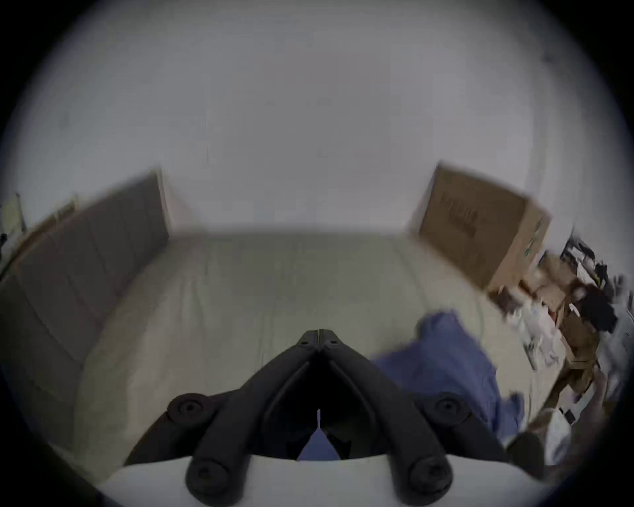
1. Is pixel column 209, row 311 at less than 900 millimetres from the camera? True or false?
true
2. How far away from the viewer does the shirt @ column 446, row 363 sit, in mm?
352 millimetres
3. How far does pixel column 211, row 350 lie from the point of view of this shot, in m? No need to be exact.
0.35 metres
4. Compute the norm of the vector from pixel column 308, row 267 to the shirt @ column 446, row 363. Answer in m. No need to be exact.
0.52 metres
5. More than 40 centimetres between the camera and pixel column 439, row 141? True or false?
true
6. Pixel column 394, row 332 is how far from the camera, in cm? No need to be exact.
44 centimetres
